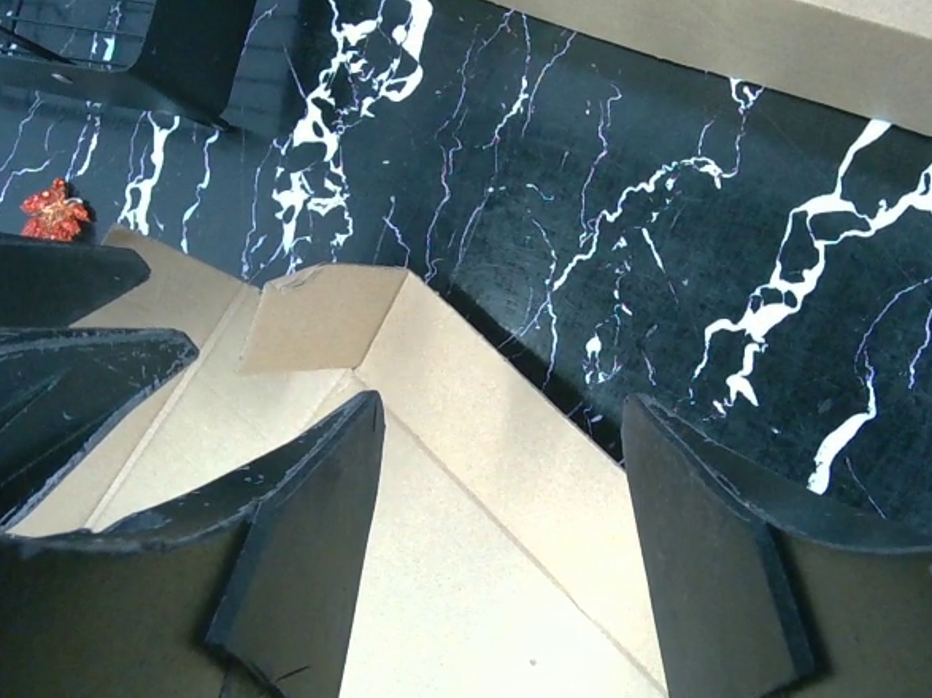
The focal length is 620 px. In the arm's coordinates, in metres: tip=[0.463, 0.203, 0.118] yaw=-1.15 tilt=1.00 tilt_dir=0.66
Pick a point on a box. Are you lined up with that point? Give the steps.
Box: pixel (888, 30)
Spot straight below the gripper: (595, 394)
Gap right in the picture: about 0.095 m
Gap up in the picture: about 0.098 m
Picture right, in the arm's axes = (cos(yaw), sin(yaw)) = (cos(-1.15), sin(-1.15)) = (0.408, -0.913)
Picture up, in the arm's axes = (-sin(yaw), cos(yaw)) = (0.913, 0.408)
Move = gap right * picture right + gap up * picture up = 0.095 * (0.408, -0.913) + 0.098 * (0.913, 0.408) = (0.128, -0.047) m
New position = tip + move = (0.463, 0.203) + (0.128, -0.047) = (0.591, 0.156) m
Length of the move = sqrt(0.128^2 + (-0.047)^2) = 0.136 m
Lined up (within 0.02 m)? 0.136 >= 0.02, so no
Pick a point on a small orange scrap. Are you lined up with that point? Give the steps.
Small orange scrap: pixel (59, 214)
Spot straight below the gripper: (595, 394)
Gap right in the picture: about -0.305 m
Gap up in the picture: about 0.102 m
Picture right, in the arm's axes = (cos(yaw), sin(yaw)) = (cos(-1.15), sin(-1.15)) = (0.408, -0.913)
Picture up, in the arm's axes = (-sin(yaw), cos(yaw)) = (0.913, 0.408)
Move = gap right * picture right + gap up * picture up = -0.305 * (0.408, -0.913) + 0.102 * (0.913, 0.408) = (-0.031, 0.320) m
New position = tip + move = (0.463, 0.203) + (-0.031, 0.320) = (0.432, 0.523) m
Length of the move = sqrt((-0.031)^2 + 0.320^2) = 0.321 m
Lined up (within 0.02 m)? 0.321 >= 0.02, so no
